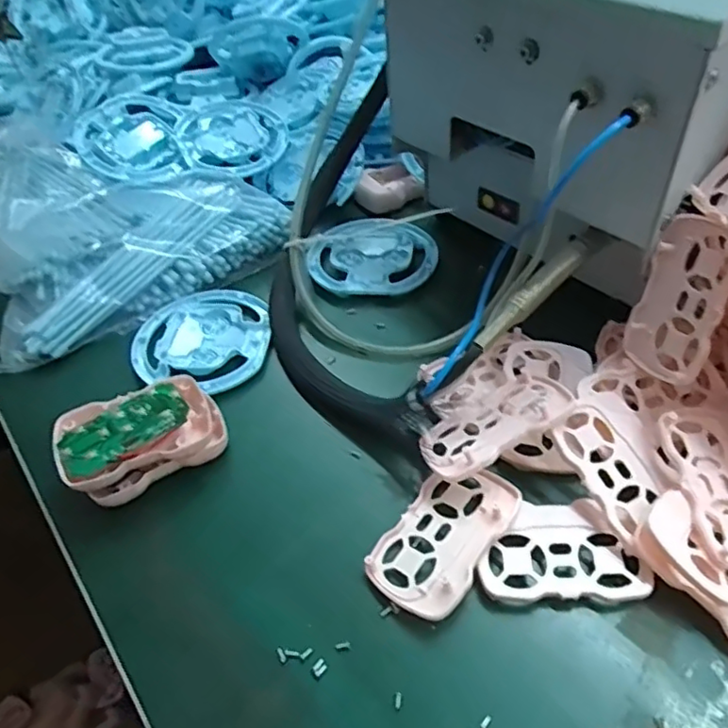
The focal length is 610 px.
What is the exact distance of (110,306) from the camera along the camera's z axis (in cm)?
48.8

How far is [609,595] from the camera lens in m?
0.307

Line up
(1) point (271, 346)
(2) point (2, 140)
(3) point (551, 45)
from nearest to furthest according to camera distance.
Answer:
(3) point (551, 45) → (1) point (271, 346) → (2) point (2, 140)

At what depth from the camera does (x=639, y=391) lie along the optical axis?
363mm

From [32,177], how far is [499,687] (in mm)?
589

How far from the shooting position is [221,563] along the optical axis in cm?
34.5

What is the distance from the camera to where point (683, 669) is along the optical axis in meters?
0.289

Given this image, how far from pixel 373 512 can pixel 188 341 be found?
0.204 m

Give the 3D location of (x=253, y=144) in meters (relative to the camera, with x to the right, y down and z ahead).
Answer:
(-0.105, -0.209, 0.583)

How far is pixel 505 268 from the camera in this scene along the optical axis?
414 millimetres

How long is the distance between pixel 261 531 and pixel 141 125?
1.520 feet

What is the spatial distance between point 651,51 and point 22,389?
0.445 meters

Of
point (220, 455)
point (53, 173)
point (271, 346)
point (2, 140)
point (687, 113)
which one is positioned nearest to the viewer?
point (687, 113)

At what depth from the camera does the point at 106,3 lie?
802 mm

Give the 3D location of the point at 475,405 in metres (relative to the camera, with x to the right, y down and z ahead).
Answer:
(0.070, 0.026, 0.384)

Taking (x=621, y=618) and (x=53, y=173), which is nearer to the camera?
(x=621, y=618)

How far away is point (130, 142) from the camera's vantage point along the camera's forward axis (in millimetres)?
614

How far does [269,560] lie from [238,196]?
0.319m

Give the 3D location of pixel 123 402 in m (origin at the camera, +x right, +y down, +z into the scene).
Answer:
(-0.150, 0.024, 0.380)

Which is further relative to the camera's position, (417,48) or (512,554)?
(417,48)

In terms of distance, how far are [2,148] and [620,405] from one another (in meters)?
0.572

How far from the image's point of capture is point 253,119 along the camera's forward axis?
2.007ft

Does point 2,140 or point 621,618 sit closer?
point 621,618
